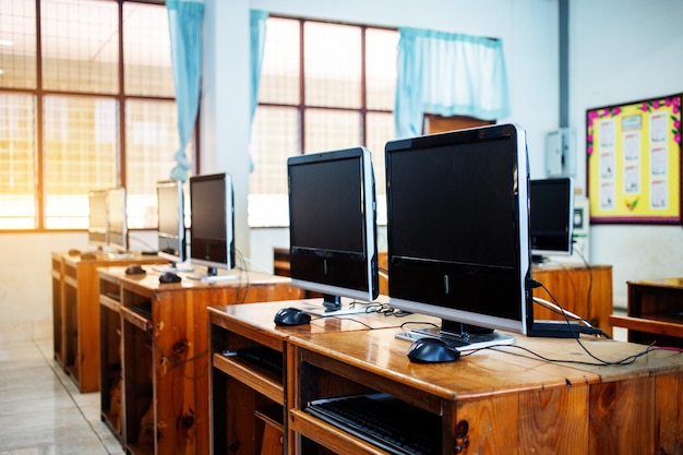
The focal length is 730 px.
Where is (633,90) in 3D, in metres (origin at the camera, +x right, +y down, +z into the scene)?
(2.83, -1.33, 7.11)

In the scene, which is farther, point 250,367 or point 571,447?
point 250,367

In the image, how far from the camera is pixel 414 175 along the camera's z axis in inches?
74.0

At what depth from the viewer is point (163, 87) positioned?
23.0 feet

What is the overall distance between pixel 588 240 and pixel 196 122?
4.13 metres

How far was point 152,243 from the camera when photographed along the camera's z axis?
6.91 m

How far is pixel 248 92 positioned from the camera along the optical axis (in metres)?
6.64

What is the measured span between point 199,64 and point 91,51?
986 millimetres

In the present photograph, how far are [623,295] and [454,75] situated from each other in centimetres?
286

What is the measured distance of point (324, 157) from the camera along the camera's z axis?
2.39 m

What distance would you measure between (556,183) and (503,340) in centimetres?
258

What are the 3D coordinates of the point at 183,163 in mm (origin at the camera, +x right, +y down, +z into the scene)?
(-1466, -598, 6816)

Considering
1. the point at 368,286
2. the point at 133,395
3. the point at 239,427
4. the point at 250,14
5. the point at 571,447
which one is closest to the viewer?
the point at 571,447

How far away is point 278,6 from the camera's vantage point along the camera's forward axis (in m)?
7.12

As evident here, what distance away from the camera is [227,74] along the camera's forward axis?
259 inches

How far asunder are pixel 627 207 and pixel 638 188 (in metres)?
0.24

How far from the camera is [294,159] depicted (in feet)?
8.50

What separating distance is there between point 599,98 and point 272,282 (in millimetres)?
5430

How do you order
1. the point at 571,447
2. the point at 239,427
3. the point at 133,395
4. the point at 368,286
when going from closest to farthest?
1. the point at 571,447
2. the point at 368,286
3. the point at 239,427
4. the point at 133,395

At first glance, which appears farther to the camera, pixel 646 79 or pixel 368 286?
pixel 646 79

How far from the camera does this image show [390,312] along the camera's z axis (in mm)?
2354

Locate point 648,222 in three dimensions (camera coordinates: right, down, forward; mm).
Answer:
(2904, -52, 6934)

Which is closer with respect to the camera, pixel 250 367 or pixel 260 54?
pixel 250 367
